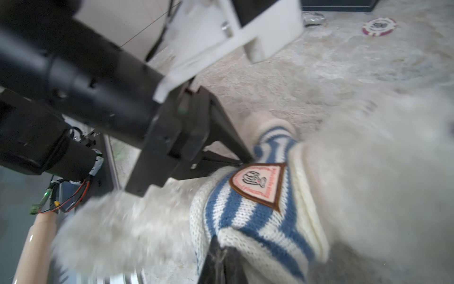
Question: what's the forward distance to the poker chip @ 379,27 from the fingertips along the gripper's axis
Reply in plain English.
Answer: Roughly 24.5 cm ahead of the tips.

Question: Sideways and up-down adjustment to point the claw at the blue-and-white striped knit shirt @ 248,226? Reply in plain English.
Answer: You'd go 1.8 cm right and 1.1 cm up.

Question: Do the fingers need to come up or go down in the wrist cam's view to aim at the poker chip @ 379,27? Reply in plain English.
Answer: Up, as the camera sees it.

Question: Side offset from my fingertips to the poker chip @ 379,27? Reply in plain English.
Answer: From here, 25.6 cm right.

